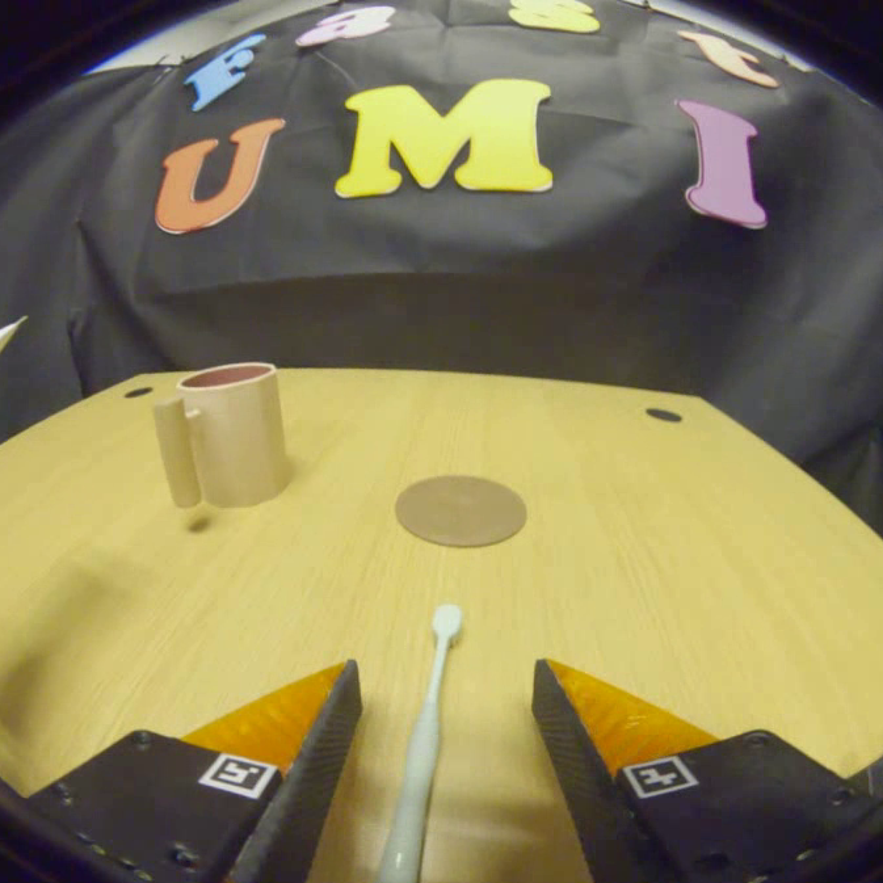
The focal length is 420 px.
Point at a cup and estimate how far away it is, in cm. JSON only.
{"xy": [232, 433], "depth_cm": 25.0}
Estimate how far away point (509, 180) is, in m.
0.497
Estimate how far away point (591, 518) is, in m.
0.299
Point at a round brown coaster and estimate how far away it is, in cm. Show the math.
Location: (461, 511)
Edge pixels: (395, 511), (526, 511)
Span in the image = 526 - 395 = 131 px
Actual span ≈ 9.4 cm
Distance from the camera = focal length × actual span / span in the image = 420 × 9.4 / 131 = 30.1 cm
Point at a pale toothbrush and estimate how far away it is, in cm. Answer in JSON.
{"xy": [423, 747], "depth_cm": 13.0}
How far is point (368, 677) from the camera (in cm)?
16.7
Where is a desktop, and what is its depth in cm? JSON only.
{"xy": [659, 591], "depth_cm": 22.6}
